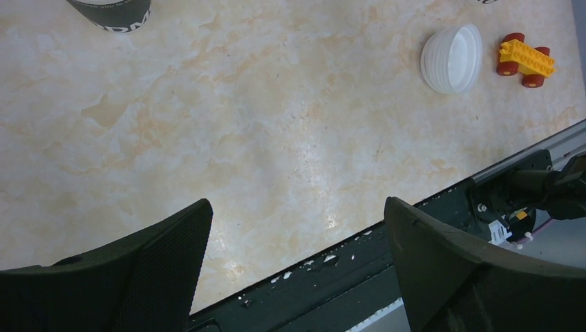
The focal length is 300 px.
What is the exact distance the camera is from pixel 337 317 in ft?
1.324

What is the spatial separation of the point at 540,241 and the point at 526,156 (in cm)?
16.3

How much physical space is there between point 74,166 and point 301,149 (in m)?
0.245

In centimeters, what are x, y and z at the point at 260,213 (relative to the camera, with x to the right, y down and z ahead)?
(-4.5, 5.8, 36.6)

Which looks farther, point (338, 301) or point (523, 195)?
point (523, 195)

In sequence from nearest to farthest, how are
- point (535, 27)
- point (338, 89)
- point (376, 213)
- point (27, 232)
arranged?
point (27, 232) < point (338, 89) < point (376, 213) < point (535, 27)

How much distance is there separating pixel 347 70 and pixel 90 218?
34.5 cm

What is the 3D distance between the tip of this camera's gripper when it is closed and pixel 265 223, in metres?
0.229

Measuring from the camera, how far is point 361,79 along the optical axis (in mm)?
403

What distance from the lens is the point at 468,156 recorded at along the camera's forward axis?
0.477m

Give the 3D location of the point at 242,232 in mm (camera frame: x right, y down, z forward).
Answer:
(-67, 80, 359)

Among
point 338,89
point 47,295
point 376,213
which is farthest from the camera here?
point 376,213

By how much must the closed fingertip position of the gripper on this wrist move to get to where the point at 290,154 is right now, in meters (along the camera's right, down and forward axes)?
(-0.009, -0.034, 0.226)

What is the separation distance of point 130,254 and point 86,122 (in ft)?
0.934

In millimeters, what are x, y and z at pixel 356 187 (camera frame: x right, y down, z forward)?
(80, 30, 410)

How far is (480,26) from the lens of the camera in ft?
1.544

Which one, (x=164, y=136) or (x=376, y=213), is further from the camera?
(x=376, y=213)

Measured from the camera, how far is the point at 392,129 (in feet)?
1.393

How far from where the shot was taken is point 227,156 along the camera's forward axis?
1.144ft

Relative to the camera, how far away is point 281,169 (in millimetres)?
372

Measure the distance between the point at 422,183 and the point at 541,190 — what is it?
0.569ft

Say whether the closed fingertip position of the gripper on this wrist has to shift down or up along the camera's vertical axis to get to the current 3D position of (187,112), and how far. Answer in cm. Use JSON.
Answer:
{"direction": "up", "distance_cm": 7.9}

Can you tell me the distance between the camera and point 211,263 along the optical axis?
348 millimetres

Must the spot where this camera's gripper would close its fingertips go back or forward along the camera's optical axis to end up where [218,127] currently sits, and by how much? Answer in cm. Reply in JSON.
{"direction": "forward", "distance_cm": 19.4}

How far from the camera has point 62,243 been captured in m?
0.298

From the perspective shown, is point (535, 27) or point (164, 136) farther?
point (535, 27)

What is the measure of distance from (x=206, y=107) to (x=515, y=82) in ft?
1.675
